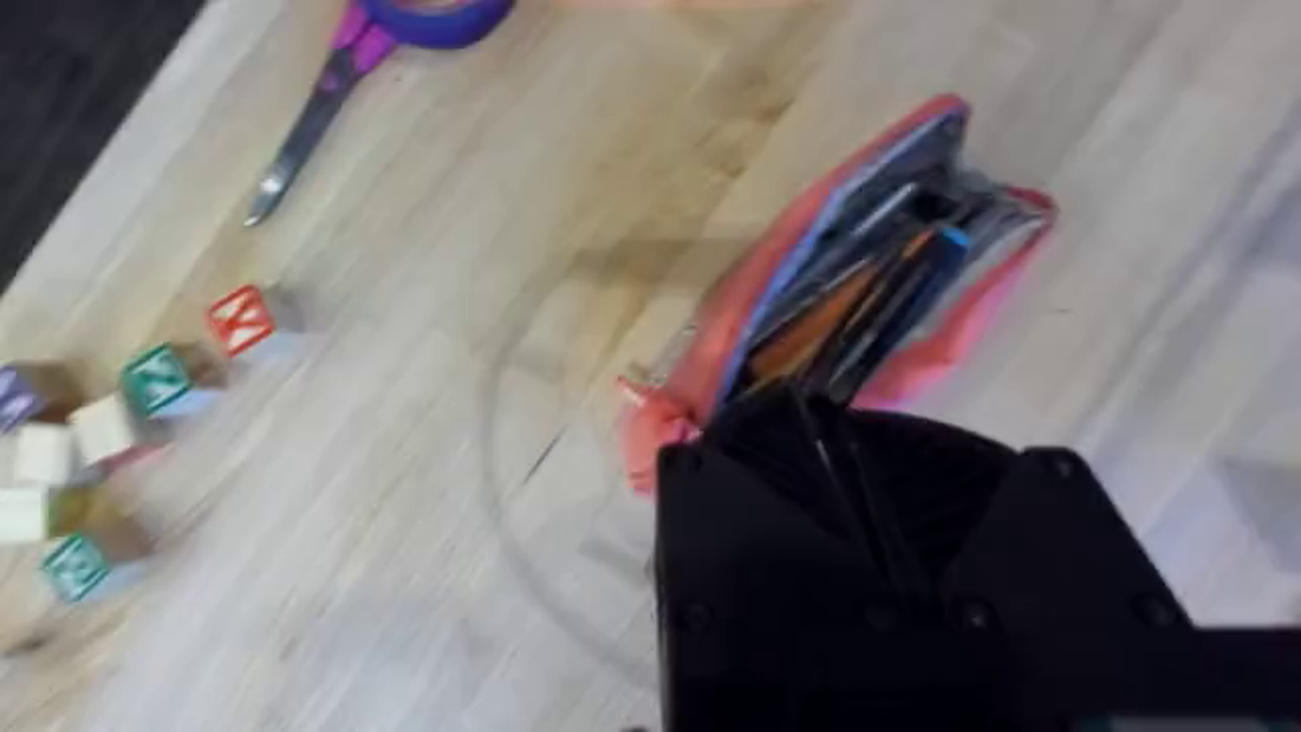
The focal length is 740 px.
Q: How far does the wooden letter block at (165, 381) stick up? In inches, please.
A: Approx. 1.2 in.
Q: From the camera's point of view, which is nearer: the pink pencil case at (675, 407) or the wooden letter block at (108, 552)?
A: The pink pencil case.
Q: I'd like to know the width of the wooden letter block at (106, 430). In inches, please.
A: Approx. 1.3 in.
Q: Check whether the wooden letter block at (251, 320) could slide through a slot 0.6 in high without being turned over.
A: No.
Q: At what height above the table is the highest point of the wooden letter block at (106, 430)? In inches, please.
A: Approx. 1.2 in.
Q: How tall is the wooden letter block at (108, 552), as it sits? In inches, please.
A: Approx. 1.2 in.
